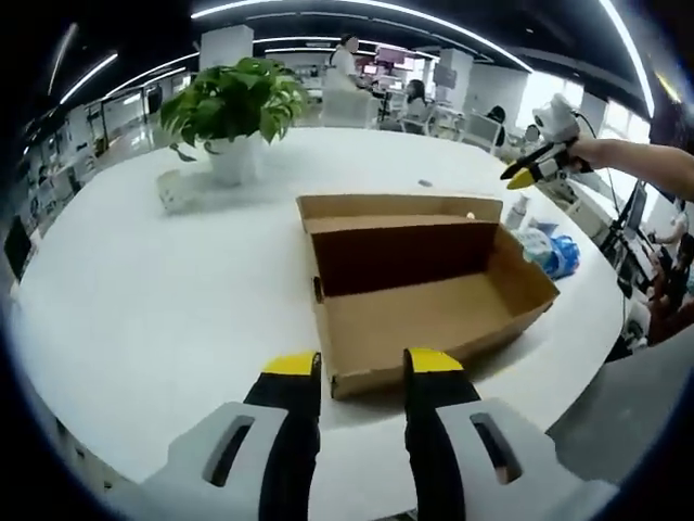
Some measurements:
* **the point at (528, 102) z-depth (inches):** 133.5
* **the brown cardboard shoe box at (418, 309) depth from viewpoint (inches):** 11.2
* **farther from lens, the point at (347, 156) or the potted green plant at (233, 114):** point at (347, 156)
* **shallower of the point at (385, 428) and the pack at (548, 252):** point at (385, 428)
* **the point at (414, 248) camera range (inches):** 11.5
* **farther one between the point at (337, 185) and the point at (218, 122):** point at (337, 185)
